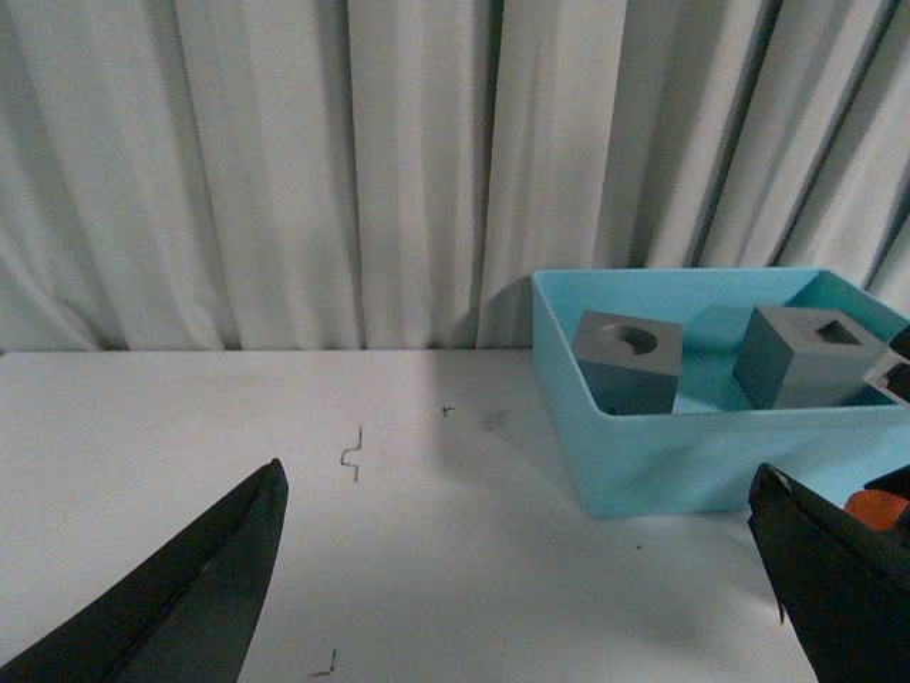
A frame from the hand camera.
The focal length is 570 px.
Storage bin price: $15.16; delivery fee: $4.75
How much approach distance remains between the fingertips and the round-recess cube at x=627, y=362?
313 millimeters
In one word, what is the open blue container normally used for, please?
Storage
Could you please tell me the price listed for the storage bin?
The storage bin is priced at $15.16.
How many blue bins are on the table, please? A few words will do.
One blue bin
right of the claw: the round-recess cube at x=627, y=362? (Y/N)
Y
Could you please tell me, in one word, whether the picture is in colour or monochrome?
Colour
